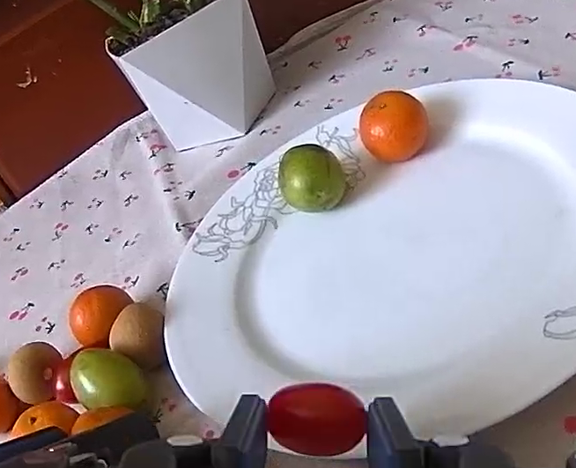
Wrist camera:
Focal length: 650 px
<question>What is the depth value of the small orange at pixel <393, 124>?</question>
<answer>Looks like 28.9 centimetres.</answer>
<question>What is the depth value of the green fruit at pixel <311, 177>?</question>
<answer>Looks like 28.5 centimetres.</answer>
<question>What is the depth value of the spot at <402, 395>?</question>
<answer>Looks like 19.6 centimetres.</answer>
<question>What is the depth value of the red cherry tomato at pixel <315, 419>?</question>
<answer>Looks like 13.4 centimetres.</answer>
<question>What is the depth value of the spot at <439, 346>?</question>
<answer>Looks like 21.3 centimetres.</answer>
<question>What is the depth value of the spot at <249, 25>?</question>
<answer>Looks like 39.4 centimetres.</answer>
